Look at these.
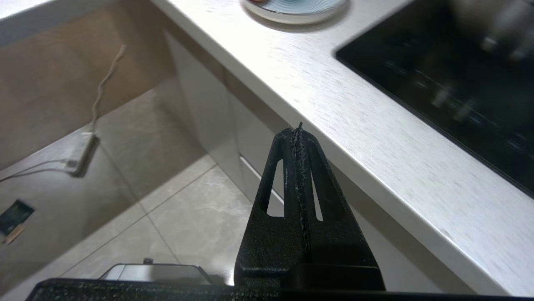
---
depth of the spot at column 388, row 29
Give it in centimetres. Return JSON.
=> {"estimate_cm": 39.5}
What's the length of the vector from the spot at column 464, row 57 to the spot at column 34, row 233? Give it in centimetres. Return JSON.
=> {"estimate_cm": 145.0}
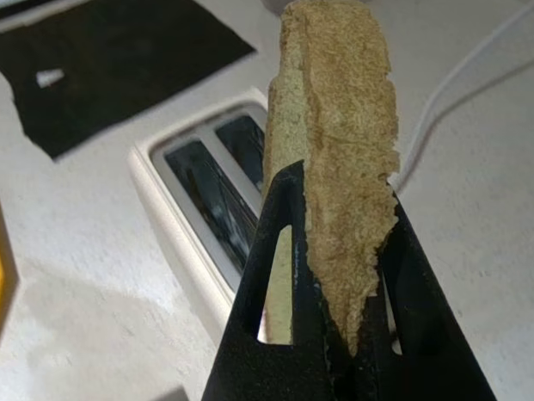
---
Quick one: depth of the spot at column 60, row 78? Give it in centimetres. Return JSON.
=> {"estimate_cm": 69.9}
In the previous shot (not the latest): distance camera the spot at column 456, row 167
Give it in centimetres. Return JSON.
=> {"estimate_cm": 29.5}
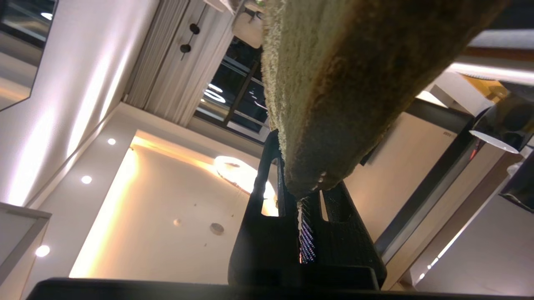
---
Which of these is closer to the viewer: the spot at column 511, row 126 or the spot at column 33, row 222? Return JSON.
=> {"estimate": "spot at column 511, row 126"}
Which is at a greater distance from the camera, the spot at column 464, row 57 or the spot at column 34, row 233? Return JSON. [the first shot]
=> {"estimate": "spot at column 34, row 233"}
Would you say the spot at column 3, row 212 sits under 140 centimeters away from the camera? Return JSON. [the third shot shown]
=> {"estimate": true}
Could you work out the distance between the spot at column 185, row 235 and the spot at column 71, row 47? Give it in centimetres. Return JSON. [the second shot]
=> {"estimate_cm": 47.8}
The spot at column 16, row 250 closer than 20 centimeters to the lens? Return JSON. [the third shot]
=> {"estimate": false}
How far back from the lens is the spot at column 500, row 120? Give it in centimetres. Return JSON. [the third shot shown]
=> {"estimate_cm": 51.6}
